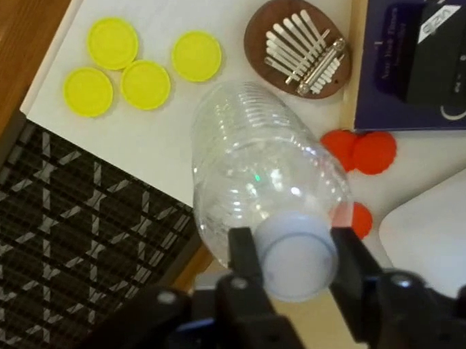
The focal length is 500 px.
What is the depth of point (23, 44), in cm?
91.7
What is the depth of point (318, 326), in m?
0.65
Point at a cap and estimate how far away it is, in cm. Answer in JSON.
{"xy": [300, 269], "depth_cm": 15.8}
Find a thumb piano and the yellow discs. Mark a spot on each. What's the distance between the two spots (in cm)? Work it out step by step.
Thumb piano: at (298, 48), depth ~ 29.9 cm
Yellow discs: at (144, 84), depth ~ 31.9 cm
Offset in the image plane ~ 9.6 cm
Depth offset = 31.9 - 29.9 = 2.0 cm
Distance = sqrt(offset in the image plane**2 + depth offset**2) = sqrt(9.6**2 + 2.0**2) = 9.8 cm
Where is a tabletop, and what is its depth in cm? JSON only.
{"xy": [147, 144], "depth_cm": 33.8}
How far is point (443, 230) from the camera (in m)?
0.31
